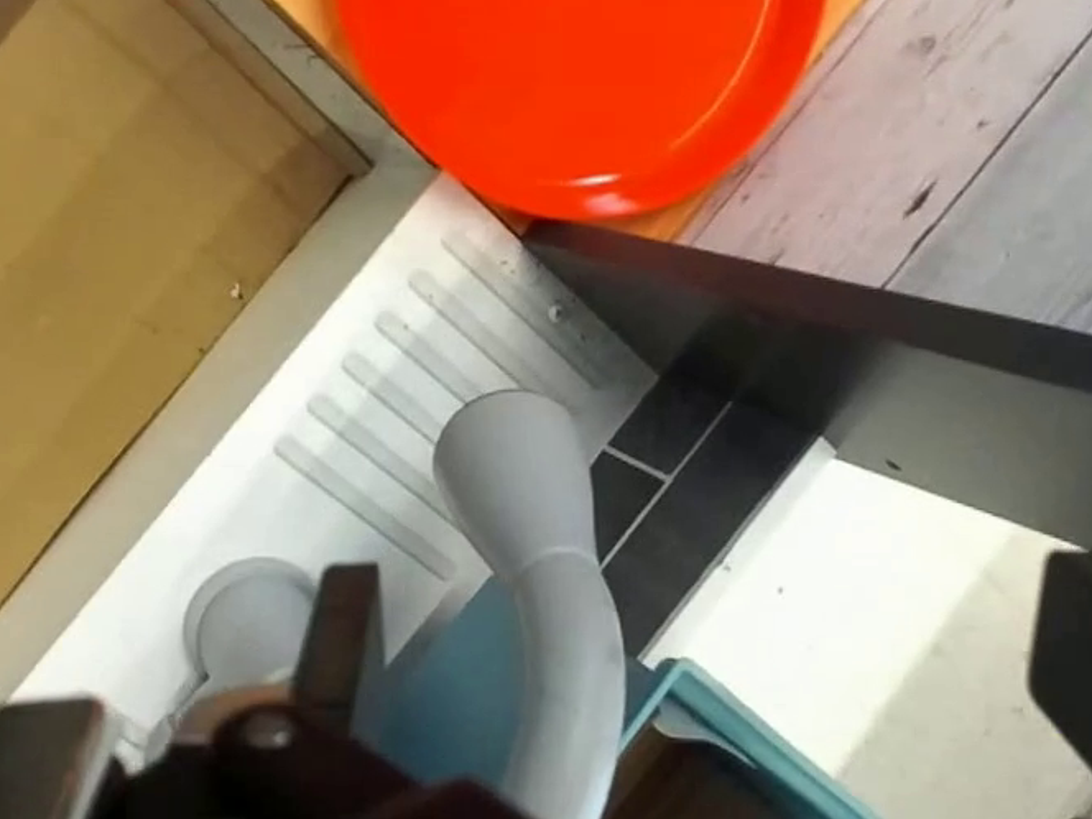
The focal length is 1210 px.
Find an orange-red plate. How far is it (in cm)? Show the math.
Location: (579, 12)
Endpoints: (351, 46), (811, 46)
Span in pixels = 811 - 351 = 460 px
Actual span: about 16.4 cm
Depth = focal length * actual span / span in pixels = 1210 * 16.4 / 460 = 43.1 cm
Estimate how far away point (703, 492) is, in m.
0.41
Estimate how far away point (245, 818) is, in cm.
10.7
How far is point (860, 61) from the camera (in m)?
0.42
